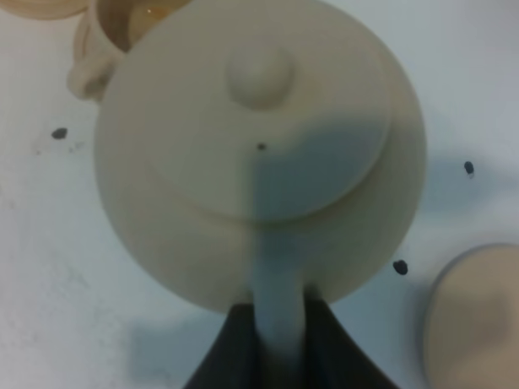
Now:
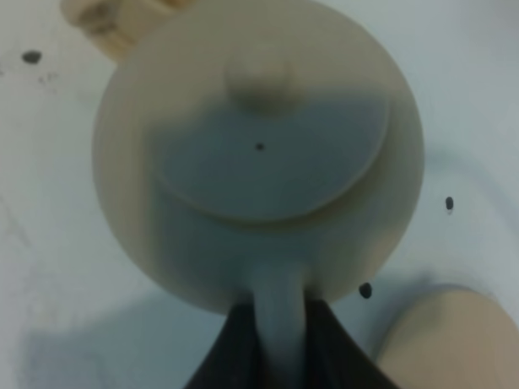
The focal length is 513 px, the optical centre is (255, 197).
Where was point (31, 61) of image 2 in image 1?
[60, 137]
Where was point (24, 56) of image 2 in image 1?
[54, 134]
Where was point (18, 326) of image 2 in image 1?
[92, 353]
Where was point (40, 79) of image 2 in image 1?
[69, 150]
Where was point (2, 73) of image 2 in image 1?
[39, 152]
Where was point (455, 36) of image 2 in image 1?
[436, 13]
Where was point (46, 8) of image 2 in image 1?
[63, 91]
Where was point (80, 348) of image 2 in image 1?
[146, 363]
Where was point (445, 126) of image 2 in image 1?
[446, 98]
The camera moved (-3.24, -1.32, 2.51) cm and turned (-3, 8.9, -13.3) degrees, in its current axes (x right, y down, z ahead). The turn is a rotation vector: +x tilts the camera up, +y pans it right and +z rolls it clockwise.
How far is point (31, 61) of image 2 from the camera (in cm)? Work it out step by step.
Same point in image 1: (60, 137)
Lens distortion: small
With the camera's turn undone = (60, 137) rotated by (3, -8.9, 13.3) degrees = (-15, 47)
Disparity in x = -15 − 31 = -46 px
Pixels from centre = -15 − 255 = -270 px
Depth = (focal length × move right − pixels from centre × move ahead) ÷ disparity = (513 × (-3.24) − (-270) × 2.51) ÷ (-46) = (-1662.12 − (-677.7)) ÷ (-46) = -984.42 ÷ (-46) = 21.4 cm
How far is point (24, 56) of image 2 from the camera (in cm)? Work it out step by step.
Same point in image 1: (54, 134)
Lens distortion: small
With the camera's turn undone = (54, 134) rotated by (3, -8.9, 13.3) degrees = (-21, 43)
Disparity in x = -21 − 24 = -45 px
Pixels from centre = -21 − 255 = -276 px
Depth = (focal length × move right − pixels from centre × move ahead) ÷ disparity = (513 × (-3.24) − (-276) × 2.51) ÷ (-45) = (-1662.12 − (-692.76)) ÷ (-45) = -969.36 ÷ (-45) = 21.5 cm
